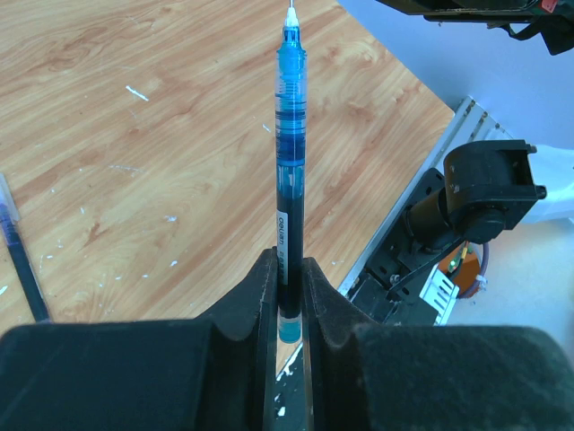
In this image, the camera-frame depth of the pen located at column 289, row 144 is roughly 11.0 centimetres.
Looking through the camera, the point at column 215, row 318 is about 8.0 centimetres away.
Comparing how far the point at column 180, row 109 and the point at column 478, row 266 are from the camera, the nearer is the point at column 180, row 109.
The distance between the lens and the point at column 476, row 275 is 44.9 centimetres.
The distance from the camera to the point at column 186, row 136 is 36.8 centimetres.
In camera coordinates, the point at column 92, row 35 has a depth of 37.0 centimetres.
